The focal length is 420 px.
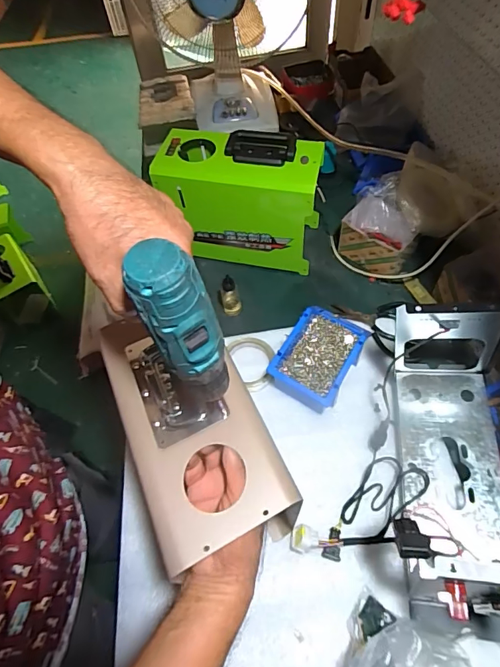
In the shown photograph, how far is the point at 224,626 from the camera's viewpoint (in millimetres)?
415

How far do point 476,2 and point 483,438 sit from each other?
0.79m

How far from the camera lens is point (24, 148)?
269 millimetres

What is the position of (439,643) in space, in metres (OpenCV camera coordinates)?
(0.223, 0.343, 0.551)

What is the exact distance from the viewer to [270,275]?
888 mm

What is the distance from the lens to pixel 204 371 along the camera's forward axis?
0.35 m

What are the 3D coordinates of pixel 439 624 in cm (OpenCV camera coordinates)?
(24.1, 34.5, 58.9)

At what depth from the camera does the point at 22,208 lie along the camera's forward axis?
1.97m

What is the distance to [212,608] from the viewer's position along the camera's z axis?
0.42m

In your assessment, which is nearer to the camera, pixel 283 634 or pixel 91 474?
pixel 283 634

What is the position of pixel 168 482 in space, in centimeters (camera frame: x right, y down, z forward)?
(-7.9, 13.4, 45.1)

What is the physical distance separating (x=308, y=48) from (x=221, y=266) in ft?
4.26

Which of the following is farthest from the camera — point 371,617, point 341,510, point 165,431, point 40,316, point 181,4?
point 40,316

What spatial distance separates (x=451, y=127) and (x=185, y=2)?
2.167 ft

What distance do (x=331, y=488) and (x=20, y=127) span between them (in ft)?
2.03

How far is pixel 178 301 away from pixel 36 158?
137 millimetres

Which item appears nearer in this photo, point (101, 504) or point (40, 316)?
point (101, 504)

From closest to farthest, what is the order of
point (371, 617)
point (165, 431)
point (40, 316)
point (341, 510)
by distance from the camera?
1. point (165, 431)
2. point (371, 617)
3. point (341, 510)
4. point (40, 316)

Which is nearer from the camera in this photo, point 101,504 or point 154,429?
point 154,429

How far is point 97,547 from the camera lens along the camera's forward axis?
0.99 meters

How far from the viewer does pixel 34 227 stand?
1.98 meters

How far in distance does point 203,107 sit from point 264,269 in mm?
557

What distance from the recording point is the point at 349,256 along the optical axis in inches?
34.84
